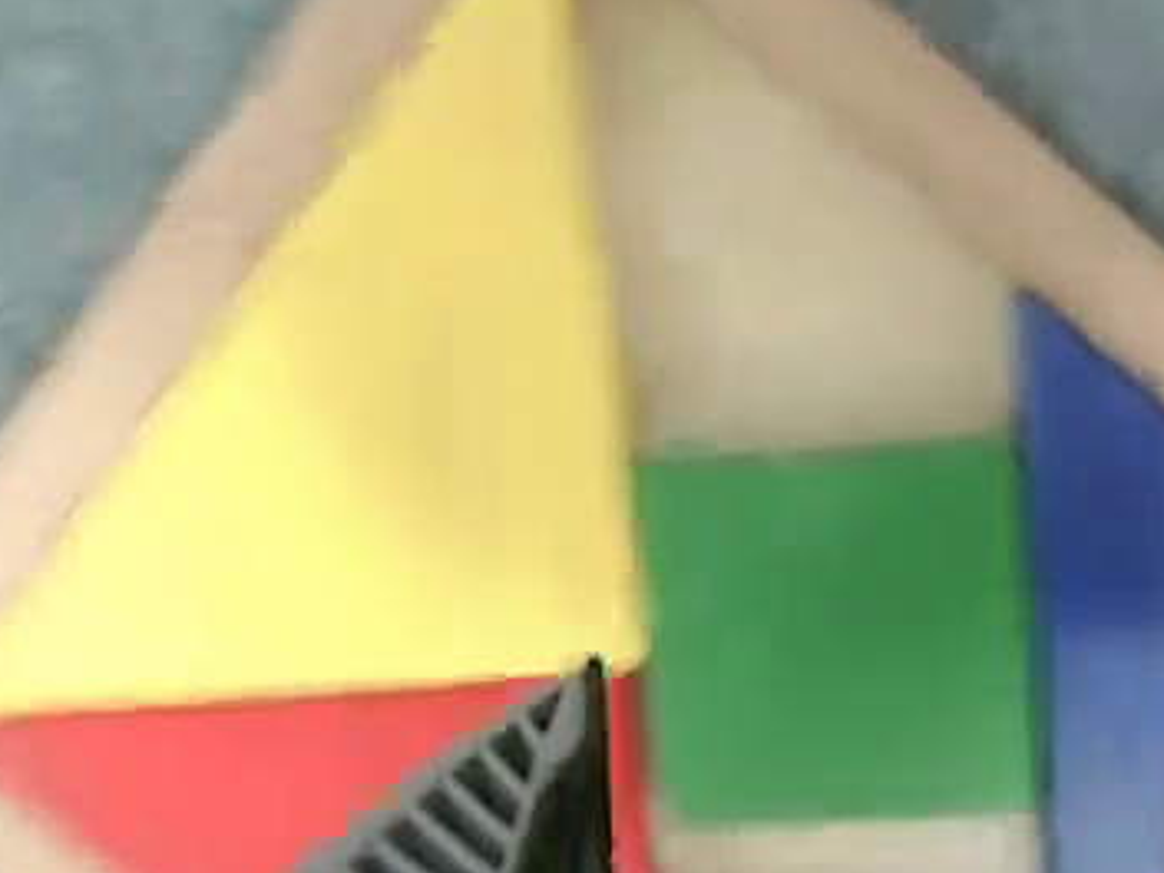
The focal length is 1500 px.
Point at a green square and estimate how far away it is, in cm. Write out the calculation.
Pixel: (841, 593)
Edge pixels: (657, 646), (1027, 623)
Size in pixels = sqrt((1027 - 657)**2 + (646 - 623)**2) = 371 px
Real size ~ 3.2 cm
Depth = focal length * real size / size in pixels = 1500 * 3.2 / 371 = 12.9 cm
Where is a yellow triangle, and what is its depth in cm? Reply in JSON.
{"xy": [378, 487], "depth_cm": 13.2}
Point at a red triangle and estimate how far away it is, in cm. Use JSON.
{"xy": [200, 801], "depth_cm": 14.2}
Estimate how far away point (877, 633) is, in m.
0.131
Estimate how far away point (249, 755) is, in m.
0.140
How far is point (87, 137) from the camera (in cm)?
12.7
